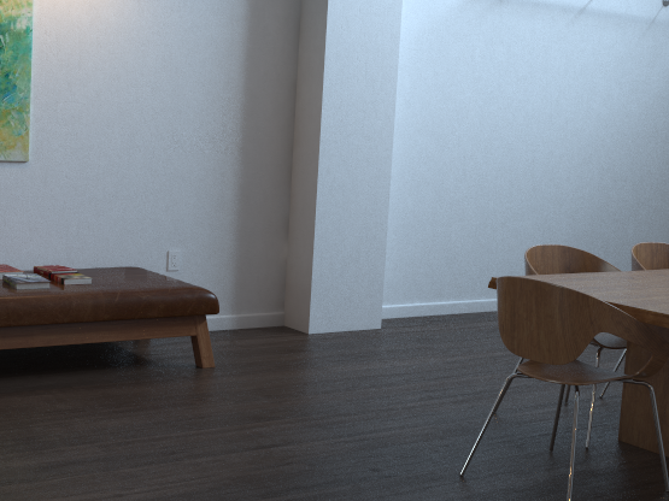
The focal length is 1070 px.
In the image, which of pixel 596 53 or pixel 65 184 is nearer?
pixel 65 184

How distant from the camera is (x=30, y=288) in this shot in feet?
17.6

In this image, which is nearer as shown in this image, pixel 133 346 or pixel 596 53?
pixel 133 346

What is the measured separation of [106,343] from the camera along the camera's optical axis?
6.28 metres

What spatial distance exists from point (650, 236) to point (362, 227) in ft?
11.1

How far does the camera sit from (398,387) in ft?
18.7

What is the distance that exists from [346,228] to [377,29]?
1313 mm

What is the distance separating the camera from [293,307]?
280 inches

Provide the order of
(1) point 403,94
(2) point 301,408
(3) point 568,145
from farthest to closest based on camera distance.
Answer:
(3) point 568,145 → (1) point 403,94 → (2) point 301,408

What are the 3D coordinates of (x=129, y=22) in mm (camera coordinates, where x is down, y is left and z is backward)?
(-1357, 1216, -6268)

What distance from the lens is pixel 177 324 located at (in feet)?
18.8

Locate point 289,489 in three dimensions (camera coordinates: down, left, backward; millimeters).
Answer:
(894, 168, -4003)

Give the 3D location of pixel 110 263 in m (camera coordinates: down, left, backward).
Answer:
(0.08, 1.36, -6.40)

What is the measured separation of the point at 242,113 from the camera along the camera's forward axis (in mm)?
6814

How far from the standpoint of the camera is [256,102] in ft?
22.5

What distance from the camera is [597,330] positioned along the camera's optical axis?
3951 mm

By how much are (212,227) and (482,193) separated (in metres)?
2.34

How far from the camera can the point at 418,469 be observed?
4.36 meters

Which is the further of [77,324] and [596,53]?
[596,53]

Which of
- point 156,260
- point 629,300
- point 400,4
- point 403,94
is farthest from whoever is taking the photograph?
point 403,94

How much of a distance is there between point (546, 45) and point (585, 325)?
15.8 feet

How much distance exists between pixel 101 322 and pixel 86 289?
0.19m

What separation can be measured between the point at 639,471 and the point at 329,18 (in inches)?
138
